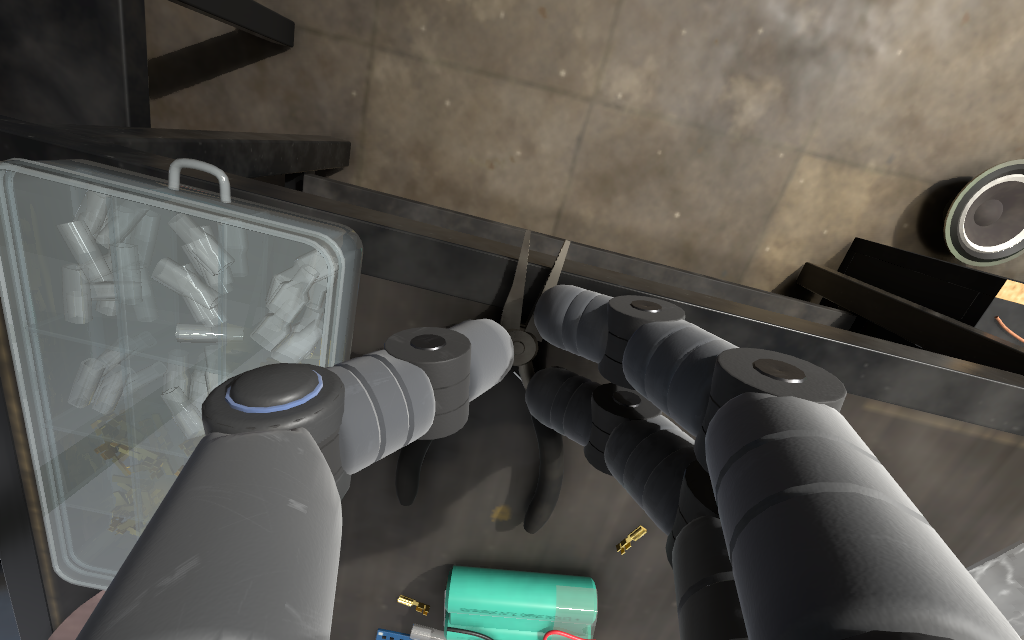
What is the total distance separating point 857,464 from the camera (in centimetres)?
6.1

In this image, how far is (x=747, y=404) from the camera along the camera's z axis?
0.080m

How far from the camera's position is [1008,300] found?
32.6 cm

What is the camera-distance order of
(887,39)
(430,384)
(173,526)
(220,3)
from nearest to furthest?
(173,526), (430,384), (220,3), (887,39)

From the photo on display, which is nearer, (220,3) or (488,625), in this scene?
(488,625)

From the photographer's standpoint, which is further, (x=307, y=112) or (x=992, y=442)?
(x=307, y=112)

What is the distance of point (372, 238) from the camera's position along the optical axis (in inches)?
5.97

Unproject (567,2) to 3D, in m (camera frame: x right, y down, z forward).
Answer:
(0.050, -0.287, 0.401)

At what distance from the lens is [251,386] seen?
0.089m

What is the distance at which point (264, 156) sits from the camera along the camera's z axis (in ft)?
1.000

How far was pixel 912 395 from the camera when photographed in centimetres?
16.7

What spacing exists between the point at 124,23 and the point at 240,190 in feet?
0.655

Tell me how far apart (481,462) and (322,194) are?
28.7cm

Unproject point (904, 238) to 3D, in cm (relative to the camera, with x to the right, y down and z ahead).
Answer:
(41.4, -8.6, 46.8)

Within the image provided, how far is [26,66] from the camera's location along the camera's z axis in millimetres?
253

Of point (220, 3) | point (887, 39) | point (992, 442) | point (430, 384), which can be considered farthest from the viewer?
point (887, 39)

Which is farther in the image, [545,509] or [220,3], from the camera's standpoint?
[220,3]

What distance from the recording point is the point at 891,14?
0.397 metres

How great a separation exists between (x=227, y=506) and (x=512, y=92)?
44.3 centimetres

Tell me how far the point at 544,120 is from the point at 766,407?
1.373 feet

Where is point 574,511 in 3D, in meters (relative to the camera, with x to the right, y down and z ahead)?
(0.027, 0.084, 0.194)

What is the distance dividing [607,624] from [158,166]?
27.1cm
